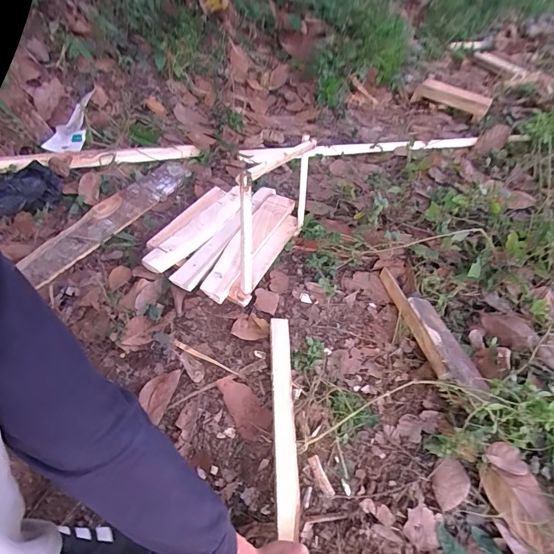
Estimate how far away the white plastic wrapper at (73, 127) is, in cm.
102.6
